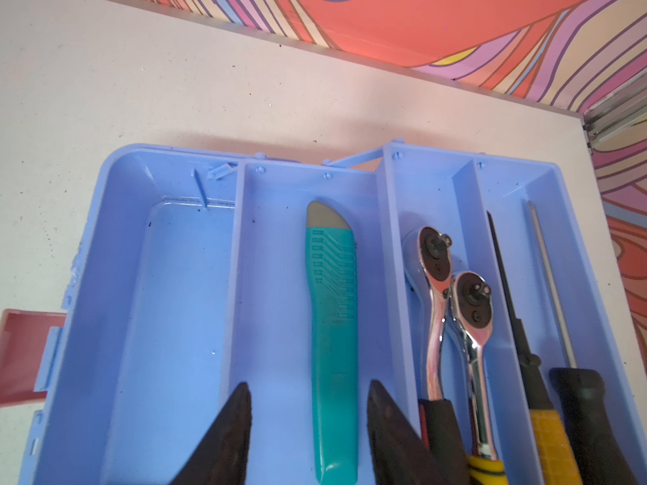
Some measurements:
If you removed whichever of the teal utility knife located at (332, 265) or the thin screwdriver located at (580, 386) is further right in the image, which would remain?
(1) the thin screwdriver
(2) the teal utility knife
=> 2
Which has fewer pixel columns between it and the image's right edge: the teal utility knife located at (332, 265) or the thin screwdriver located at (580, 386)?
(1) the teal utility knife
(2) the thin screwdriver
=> 2
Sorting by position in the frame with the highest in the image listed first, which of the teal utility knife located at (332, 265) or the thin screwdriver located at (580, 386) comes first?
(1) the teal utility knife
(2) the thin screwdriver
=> 1
